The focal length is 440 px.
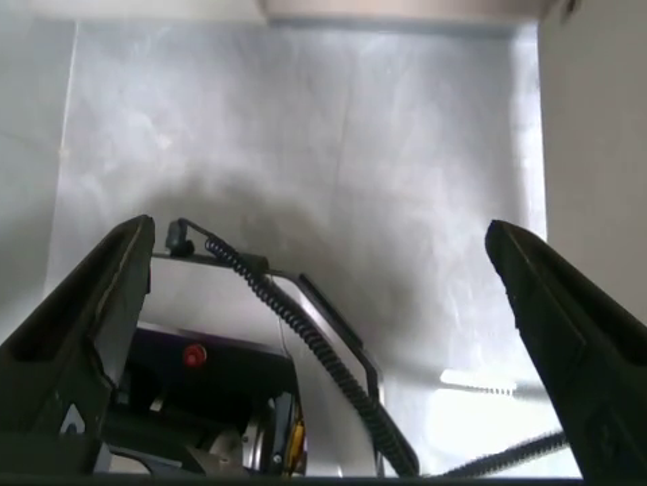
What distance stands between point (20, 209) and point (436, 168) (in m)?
0.74

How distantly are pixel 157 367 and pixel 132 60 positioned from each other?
581 millimetres

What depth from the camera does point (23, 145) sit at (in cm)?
73.8

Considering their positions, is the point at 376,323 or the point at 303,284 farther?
the point at 376,323

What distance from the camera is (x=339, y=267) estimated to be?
0.77m

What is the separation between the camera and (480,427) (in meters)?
0.76

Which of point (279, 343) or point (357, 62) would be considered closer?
point (279, 343)

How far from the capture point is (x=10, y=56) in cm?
68.6

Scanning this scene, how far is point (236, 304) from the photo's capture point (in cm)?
53.6

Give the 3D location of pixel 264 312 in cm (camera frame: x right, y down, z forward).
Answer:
(-7.2, 8.4, 53.1)

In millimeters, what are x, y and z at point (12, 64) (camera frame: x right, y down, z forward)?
(-519, -299, 691)

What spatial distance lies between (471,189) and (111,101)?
2.224 feet

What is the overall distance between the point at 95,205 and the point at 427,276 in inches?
25.25

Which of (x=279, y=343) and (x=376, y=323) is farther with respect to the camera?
(x=376, y=323)

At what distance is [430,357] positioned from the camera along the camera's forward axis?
76.0 centimetres

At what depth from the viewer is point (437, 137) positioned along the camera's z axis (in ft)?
2.42

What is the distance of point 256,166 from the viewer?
2.565 ft

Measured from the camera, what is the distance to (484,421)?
76.2 centimetres

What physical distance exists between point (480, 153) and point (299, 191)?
30.3 cm

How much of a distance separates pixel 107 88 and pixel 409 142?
22.71 inches

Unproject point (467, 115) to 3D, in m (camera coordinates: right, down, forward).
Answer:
(0.232, -0.207, 0.730)
